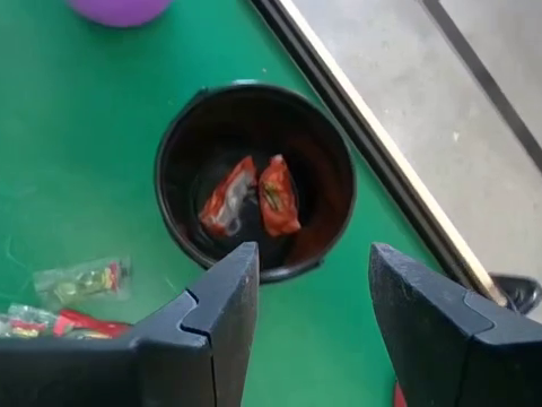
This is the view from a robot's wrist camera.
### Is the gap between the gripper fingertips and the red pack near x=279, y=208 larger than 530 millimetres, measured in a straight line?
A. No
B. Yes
A. No

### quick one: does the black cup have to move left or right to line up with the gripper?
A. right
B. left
A. right

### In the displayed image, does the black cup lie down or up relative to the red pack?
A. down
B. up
B. up

